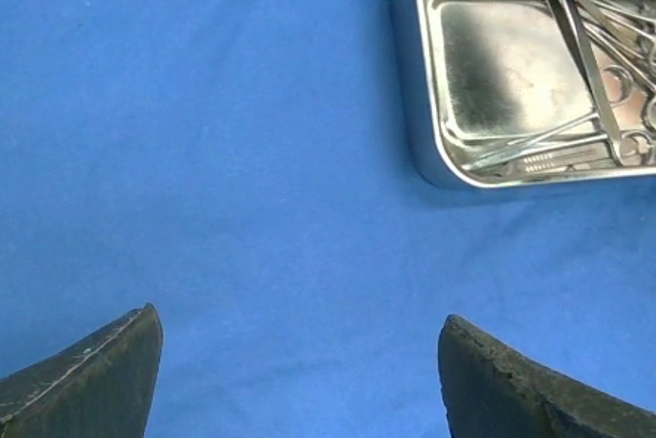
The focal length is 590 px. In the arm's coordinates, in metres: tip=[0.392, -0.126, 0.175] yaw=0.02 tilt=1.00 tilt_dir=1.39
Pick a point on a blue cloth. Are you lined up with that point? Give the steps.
Blue cloth: at (116, 101)
Going straight down, the gripper lands at: (211, 317)
Gap right in the picture ≈ -0.051 m
Gap up in the picture ≈ 0.109 m
Picture right, in the arm's axes = (cos(yaw), sin(yaw)) = (cos(0.02), sin(0.02)) = (1.000, 0.020)
Picture up, in the arm's axes = (-sin(yaw), cos(yaw)) = (-0.020, 1.000)
Move = gap right · picture right + gap up · picture up = -0.051 · (1.000, 0.020) + 0.109 · (-0.020, 1.000) = (-0.053, 0.108) m
New position = tip + move = (0.392, -0.126) + (-0.053, 0.108) = (0.339, -0.018) m
Length of the move = √((-0.053)² + 0.108²) = 0.120 m
Lined up (within 0.02 m)? 0.120 ≥ 0.02, so no
